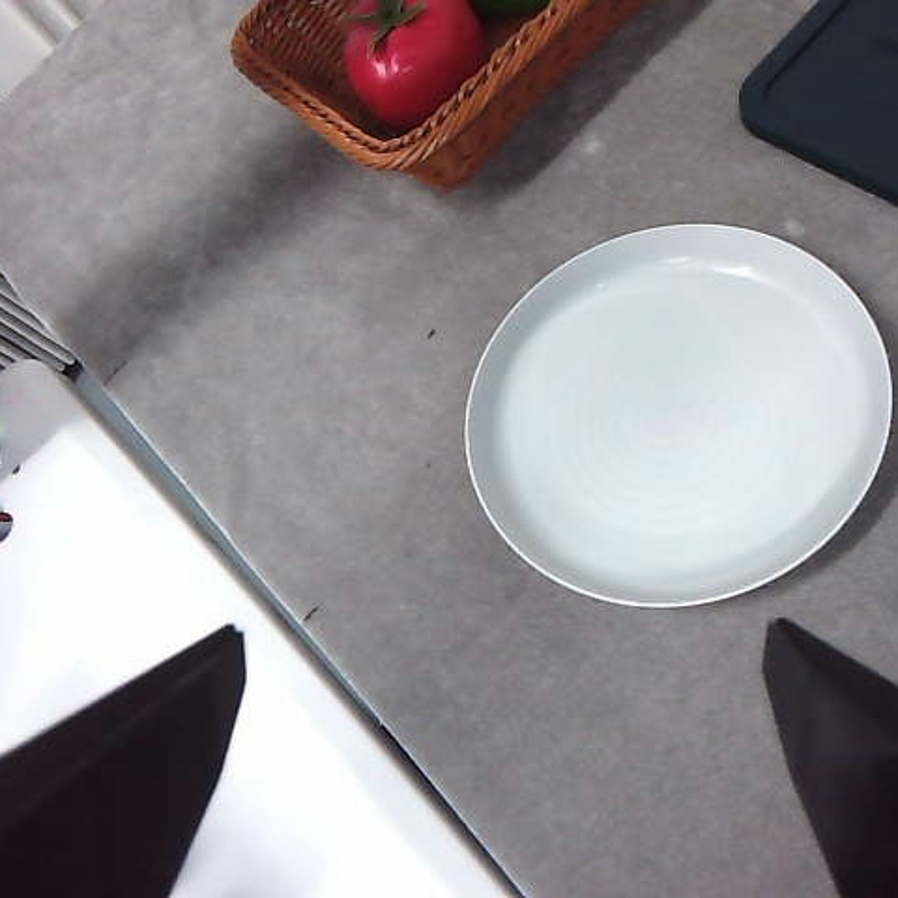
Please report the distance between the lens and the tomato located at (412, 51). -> Approximately 468 mm
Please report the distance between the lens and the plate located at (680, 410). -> Approximately 384 mm
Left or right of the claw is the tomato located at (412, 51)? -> Left
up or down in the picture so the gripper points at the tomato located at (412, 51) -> Up
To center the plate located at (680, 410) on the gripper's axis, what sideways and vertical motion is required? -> Right by 79 mm, then down by 52 mm
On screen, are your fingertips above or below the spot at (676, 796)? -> Above
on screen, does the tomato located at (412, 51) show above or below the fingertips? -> Above
